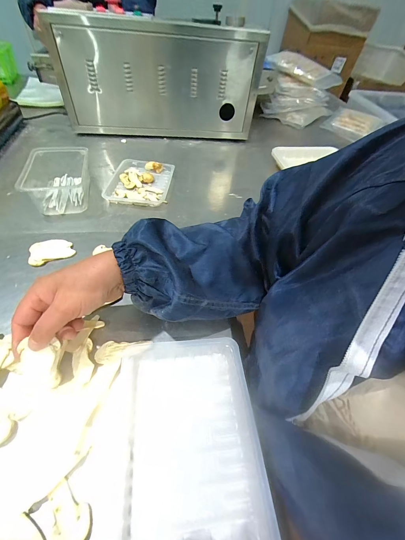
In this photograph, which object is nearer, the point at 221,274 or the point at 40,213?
the point at 221,274

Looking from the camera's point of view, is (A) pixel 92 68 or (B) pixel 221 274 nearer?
(B) pixel 221 274

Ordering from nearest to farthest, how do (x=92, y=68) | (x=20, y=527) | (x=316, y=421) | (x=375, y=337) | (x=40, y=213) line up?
(x=375, y=337), (x=316, y=421), (x=20, y=527), (x=40, y=213), (x=92, y=68)

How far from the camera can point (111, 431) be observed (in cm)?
26.0

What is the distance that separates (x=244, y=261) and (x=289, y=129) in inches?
32.94

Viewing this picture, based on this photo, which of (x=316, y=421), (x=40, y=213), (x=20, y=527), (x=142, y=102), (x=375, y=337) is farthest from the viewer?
(x=142, y=102)

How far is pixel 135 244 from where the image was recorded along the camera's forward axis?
264 millimetres

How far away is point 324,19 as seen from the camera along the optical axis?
60.54 inches

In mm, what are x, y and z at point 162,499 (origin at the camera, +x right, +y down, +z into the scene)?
(-38, 220, 232)

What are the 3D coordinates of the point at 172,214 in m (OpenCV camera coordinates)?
(-0.065, -0.120, 0.518)

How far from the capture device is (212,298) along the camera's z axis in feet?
1.044

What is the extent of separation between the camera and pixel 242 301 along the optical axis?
0.329 meters

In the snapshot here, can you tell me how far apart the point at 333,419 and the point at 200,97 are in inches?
31.49

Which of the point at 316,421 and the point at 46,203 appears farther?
the point at 46,203

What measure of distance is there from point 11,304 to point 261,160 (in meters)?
0.712

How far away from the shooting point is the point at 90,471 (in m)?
0.239

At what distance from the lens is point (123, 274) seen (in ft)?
0.861

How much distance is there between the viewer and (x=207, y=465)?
0.818 feet

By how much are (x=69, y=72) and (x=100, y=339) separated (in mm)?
687

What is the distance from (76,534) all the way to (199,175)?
2.316 feet

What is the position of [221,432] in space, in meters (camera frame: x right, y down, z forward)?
(0.021, 0.181, 0.268)

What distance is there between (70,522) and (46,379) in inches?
5.36

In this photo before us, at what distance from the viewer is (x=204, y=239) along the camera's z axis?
296mm
